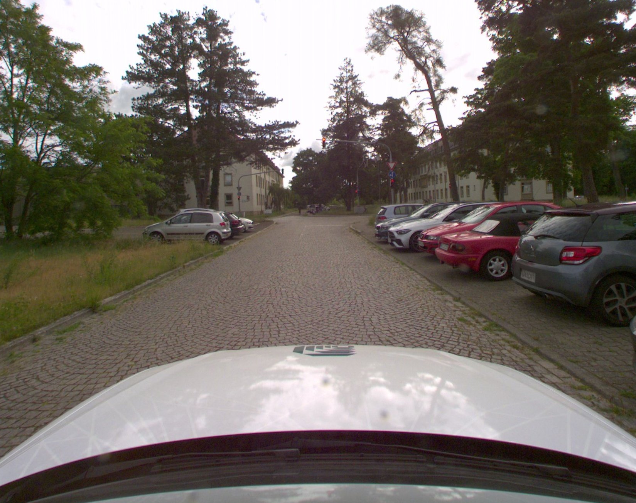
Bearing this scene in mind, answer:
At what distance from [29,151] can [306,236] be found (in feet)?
39.6

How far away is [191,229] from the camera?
1625cm

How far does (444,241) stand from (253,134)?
3150 centimetres

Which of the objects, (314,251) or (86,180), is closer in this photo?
(314,251)

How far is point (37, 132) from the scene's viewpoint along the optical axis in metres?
14.2

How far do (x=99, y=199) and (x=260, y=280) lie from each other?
9894 millimetres

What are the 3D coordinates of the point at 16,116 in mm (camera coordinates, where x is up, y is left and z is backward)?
(4737, 10772, -12892)

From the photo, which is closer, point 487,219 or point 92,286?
point 92,286

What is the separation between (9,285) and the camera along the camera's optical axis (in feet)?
27.0

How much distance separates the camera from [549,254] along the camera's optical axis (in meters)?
4.97

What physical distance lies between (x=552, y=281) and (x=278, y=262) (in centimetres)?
662

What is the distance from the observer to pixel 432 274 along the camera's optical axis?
8.14 meters

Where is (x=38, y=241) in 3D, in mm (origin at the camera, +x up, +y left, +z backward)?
(403, 10246, -13821)

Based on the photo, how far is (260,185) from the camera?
73.3 m

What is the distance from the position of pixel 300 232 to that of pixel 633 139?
290 feet

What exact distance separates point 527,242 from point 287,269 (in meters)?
5.19

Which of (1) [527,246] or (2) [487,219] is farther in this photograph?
(2) [487,219]

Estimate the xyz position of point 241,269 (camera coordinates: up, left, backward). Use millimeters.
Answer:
(-426, 1902, -9484)

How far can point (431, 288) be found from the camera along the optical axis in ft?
23.3

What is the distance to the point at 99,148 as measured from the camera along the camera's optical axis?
13.7 metres

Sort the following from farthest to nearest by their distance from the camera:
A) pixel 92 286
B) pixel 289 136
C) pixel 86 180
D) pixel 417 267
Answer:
pixel 289 136 → pixel 86 180 → pixel 417 267 → pixel 92 286

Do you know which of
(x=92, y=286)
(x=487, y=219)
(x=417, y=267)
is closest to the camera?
(x=92, y=286)

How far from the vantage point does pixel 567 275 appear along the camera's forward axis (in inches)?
184
